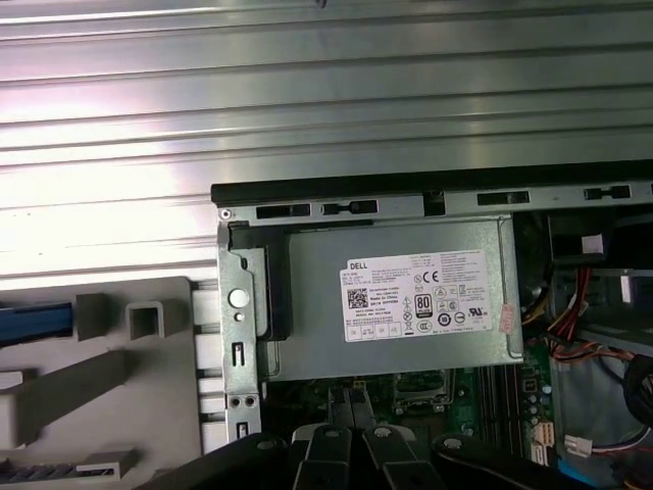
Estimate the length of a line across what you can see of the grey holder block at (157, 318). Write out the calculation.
Actual size ≈ 5.3 cm
Opposite edges: (127, 321), (187, 317)
Apparent size = √((187 - 127)² + (321 - 317)²) = 60 px
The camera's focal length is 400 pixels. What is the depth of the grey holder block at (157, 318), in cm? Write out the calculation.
Distance = focal length · actual size / apparent size = 400 · 5.3 / 60 = 35.3 cm
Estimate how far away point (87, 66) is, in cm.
37.7
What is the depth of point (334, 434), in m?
0.11
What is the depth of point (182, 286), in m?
0.36
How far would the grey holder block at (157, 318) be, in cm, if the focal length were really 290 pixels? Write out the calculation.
Distance = focal length · actual size / apparent size = 290 · 5.3 / 60 = 25.6 cm
